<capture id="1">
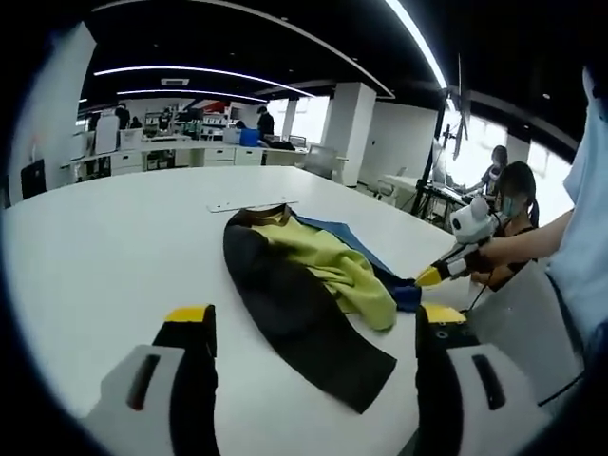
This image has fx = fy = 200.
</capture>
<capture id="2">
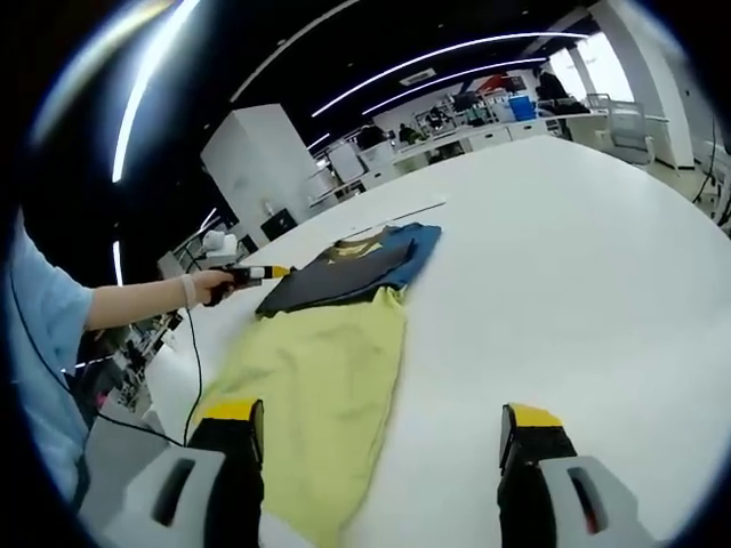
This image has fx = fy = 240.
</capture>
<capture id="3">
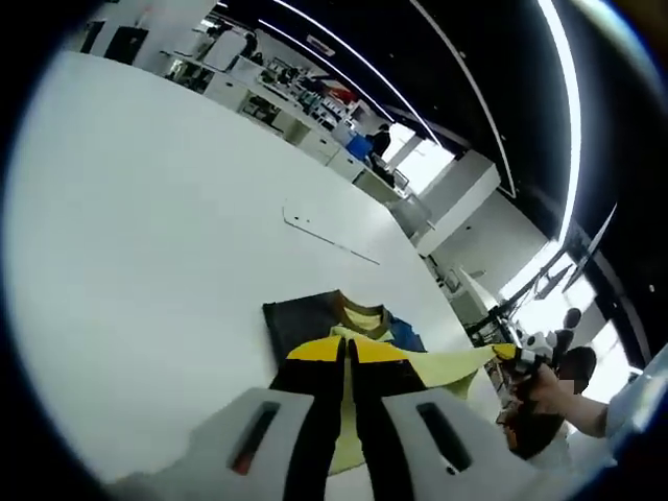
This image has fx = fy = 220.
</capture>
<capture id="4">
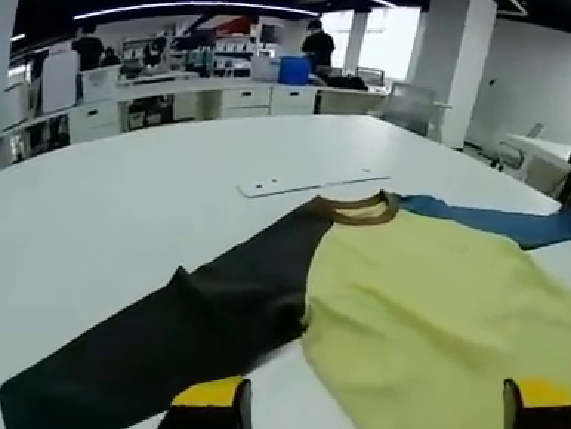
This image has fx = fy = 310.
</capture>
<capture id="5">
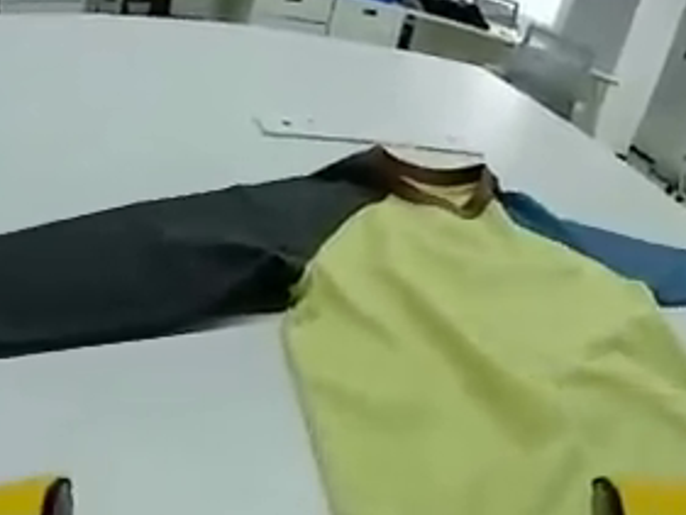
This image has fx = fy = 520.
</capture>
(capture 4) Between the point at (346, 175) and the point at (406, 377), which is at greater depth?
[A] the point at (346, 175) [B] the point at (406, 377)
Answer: [A] the point at (346, 175)
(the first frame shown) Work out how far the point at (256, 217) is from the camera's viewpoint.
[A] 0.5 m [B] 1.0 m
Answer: [A] 0.5 m
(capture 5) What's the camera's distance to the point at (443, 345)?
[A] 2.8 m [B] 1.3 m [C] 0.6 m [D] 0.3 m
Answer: [D] 0.3 m
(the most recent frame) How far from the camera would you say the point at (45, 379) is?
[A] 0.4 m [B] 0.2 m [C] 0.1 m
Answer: [B] 0.2 m
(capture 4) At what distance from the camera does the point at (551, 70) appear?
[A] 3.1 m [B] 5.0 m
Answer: [A] 3.1 m
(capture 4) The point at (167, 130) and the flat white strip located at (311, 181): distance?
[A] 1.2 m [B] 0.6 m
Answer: [B] 0.6 m
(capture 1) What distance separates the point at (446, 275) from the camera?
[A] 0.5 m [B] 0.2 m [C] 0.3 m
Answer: [C] 0.3 m
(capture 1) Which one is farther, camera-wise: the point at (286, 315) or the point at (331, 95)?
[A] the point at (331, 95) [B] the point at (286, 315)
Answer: [A] the point at (331, 95)
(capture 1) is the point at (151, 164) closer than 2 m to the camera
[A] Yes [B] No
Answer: [B] No
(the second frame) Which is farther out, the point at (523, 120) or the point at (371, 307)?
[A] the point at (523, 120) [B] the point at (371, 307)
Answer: [A] the point at (523, 120)
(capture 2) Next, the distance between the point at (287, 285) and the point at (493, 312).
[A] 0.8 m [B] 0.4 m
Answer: [B] 0.4 m
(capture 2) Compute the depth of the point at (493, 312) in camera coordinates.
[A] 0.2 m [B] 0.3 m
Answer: [A] 0.2 m
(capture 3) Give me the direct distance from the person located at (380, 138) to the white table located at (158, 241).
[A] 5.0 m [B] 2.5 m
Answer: [A] 5.0 m
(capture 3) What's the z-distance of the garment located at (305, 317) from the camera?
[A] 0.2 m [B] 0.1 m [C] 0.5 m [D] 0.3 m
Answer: [D] 0.3 m
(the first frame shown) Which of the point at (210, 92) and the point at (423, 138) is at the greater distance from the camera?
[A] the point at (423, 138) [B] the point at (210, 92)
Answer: [B] the point at (210, 92)
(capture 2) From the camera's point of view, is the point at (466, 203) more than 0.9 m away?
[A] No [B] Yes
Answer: [A] No
